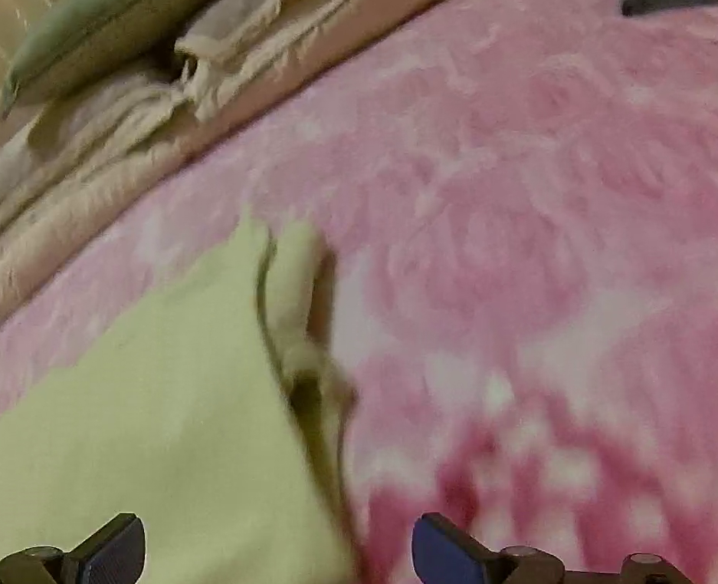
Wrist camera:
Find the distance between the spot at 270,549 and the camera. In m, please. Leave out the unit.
0.18
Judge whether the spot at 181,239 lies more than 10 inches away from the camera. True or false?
True.
